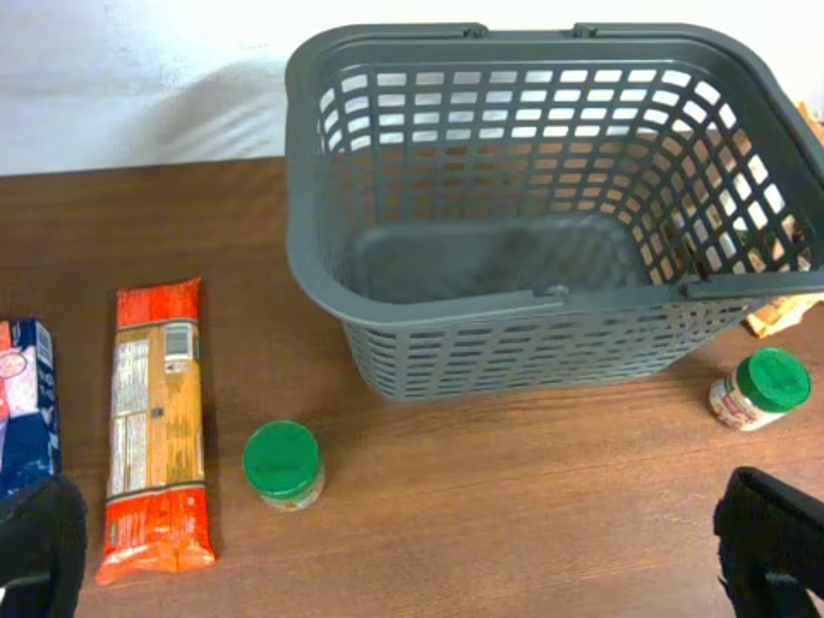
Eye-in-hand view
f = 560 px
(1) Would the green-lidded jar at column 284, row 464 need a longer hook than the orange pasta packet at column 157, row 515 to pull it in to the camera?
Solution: yes
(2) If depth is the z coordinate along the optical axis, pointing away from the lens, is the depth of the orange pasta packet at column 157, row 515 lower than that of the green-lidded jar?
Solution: yes
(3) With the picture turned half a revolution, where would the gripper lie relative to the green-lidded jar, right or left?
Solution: left
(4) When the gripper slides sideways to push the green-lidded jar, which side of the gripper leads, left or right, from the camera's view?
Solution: left
